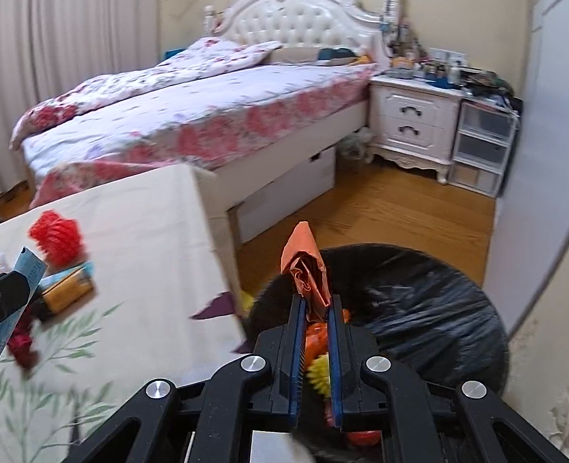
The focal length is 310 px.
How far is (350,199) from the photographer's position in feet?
5.082

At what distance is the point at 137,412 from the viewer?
2.31 inches

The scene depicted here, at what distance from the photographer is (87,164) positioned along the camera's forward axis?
573 mm

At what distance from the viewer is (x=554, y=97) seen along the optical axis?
0.484 metres

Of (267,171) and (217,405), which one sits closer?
(217,405)

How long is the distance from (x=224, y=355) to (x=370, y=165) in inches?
71.37

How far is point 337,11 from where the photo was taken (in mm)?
1759

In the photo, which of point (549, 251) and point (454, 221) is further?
point (454, 221)

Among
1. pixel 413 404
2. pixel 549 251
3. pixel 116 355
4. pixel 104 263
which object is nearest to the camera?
pixel 413 404

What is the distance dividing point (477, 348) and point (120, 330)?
33.8 cm

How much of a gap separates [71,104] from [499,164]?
2218mm

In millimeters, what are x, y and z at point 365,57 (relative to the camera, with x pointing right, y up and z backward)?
(519, 1171, -1774)

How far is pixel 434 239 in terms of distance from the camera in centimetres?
125.0

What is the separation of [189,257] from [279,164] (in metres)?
0.998

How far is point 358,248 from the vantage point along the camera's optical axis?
1.259 ft

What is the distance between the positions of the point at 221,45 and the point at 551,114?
2.436 meters

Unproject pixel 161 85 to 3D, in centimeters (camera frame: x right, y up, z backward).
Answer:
(-65.2, 74.2, -137.5)

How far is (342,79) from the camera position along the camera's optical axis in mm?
1393

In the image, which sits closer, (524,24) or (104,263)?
(104,263)

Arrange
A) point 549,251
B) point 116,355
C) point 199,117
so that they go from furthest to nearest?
point 199,117 → point 549,251 → point 116,355

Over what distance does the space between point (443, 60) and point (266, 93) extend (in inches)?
52.88

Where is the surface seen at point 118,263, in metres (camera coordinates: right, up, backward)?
(-0.169, -0.032, -0.278)

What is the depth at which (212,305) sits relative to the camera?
23.0 centimetres
